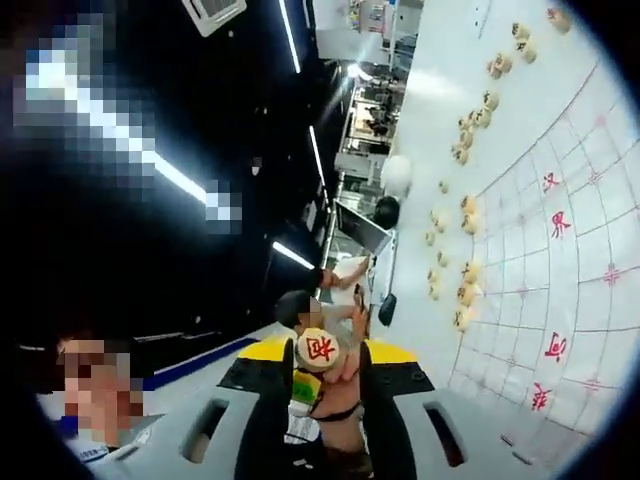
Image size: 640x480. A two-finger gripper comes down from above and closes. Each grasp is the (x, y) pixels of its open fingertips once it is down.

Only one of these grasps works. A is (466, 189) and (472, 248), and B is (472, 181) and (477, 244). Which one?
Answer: A

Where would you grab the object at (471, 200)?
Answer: [[467, 191], [471, 244]]

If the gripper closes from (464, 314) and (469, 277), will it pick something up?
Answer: No

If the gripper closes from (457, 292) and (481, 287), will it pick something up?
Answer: Yes

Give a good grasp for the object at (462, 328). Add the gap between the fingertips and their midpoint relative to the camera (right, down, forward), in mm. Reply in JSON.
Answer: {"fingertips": [[460, 281], [480, 285]], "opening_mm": 47, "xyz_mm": [169, 50, 204]}

